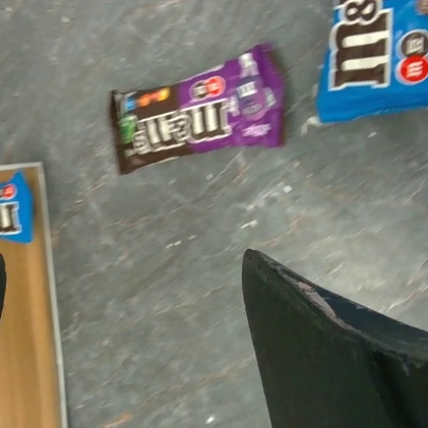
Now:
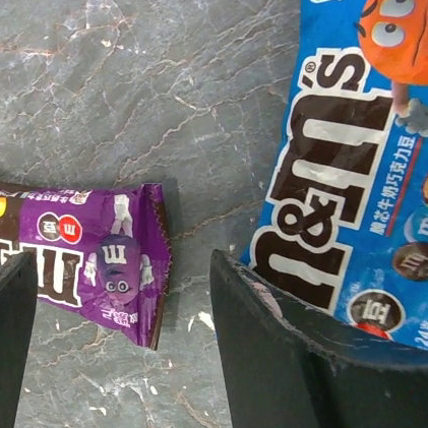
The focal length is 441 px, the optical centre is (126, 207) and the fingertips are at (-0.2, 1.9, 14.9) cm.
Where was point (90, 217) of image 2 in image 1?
[227, 73]
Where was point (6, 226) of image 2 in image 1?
[170, 102]
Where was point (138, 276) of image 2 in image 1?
[266, 98]
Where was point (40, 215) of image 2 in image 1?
[192, 85]
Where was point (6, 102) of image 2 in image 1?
[151, 41]
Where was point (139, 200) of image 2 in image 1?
[257, 53]
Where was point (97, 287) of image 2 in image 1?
[238, 115]
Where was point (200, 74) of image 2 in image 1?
out of view
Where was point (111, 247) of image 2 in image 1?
[244, 86]
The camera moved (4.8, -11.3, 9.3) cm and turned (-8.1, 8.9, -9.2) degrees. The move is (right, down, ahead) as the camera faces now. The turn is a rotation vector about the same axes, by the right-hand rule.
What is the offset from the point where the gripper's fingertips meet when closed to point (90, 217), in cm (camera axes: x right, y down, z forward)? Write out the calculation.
In image 1: (227, 73)
Lens distortion: small
Without the rotation = (227, 73) rotated by (8.1, -8.9, 9.2) degrees = (186, 20)
Disparity in y = 20 - 217 = -197 px
Pixels from centre = 20 - 207 = -187 px
Depth = (focal length × move down - pixels from centre × move ahead) / disparity = (441 × (-11.3) - (-187) × 9.3) / (-197) = (-4983.3 - (-1739.1)) / (-197) = -3244.2 / (-197) = 16.5 cm
Right of the camera = (x - centre x) × depth / focal length = (90 - 126) × 16.5 / 441 = -1.3 cm
Down from the camera = (y - centre y) × depth / focal length = (217 - 207) × 16.5 / 441 = 0.4 cm
From the fingertips = (right, down, depth) - fingertips = (-1.3, 0.4, 16.5) - (-0.2, 1.9, 14.9) = (-1.1, -1.5, 1.6) cm
If I closed now, would that point be between the fingertips? no
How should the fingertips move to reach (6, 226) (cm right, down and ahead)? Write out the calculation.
In image 1: (170, 102)
Lens distortion: small
Without the rotation = (170, 102) rotated by (8.1, -8.9, 9.2) degrees = (124, 38)
Disparity in y = 38 - 226 = -188 px
Pixels from centre = 38 - 207 = -169 px
Depth = (focal length × move down - pixels from centre × move ahead) / disparity = (441 × (-11.3) - (-169) × 9.3) / (-188) = (-4983.3 - (-1571.7)) / (-188) = -3411.6 / (-188) = 18.1 cm
Right of the camera = (x - centre x) × depth / focal length = (6 - 126) × 18.1 / 441 = -4.9 cm
Down from the camera = (y - centre y) × depth / focal length = (226 - 207) × 18.1 / 441 = 0.8 cm
From the fingertips = (right, down, depth) - fingertips = (-4.9, 0.8, 18.1) - (-0.2, 1.9, 14.9) = (-4.7, -1.1, 3.2) cm
If I closed now, would that point be between the fingertips? no
